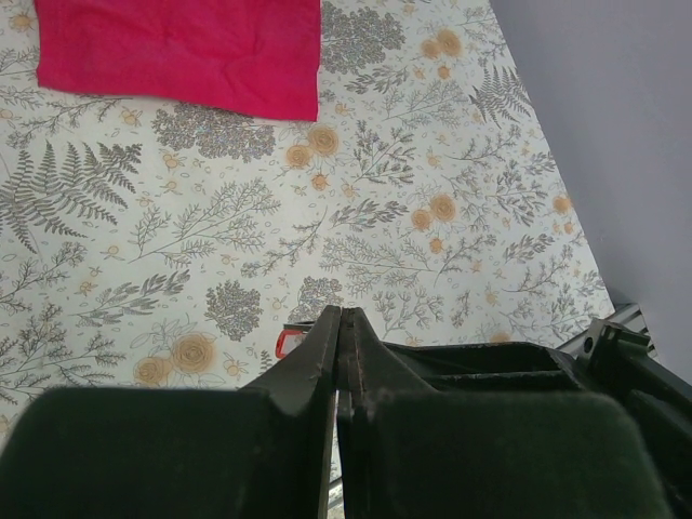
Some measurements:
<question>Could you figure out which of the spot at pixel (x=92, y=317) and the spot at pixel (x=292, y=251) is farther away?</question>
<answer>the spot at pixel (x=292, y=251)</answer>
<question>Which of the spot at pixel (x=266, y=214) and the spot at pixel (x=543, y=44) is at the greater distance from the camera?</question>
<answer>the spot at pixel (x=543, y=44)</answer>
<question>Check: the spot at pixel (x=283, y=270) nearer than 210 mm to camera? True or false?</question>
<answer>false</answer>
<question>Camera distance of the spot at pixel (x=209, y=122) (millimetres)? No need to be exact.</question>
<answer>about 467 mm</answer>
<question>what depth is the spot at pixel (x=629, y=48) at
(in millimetres) No need to be exact.</question>
<answer>about 576 mm</answer>
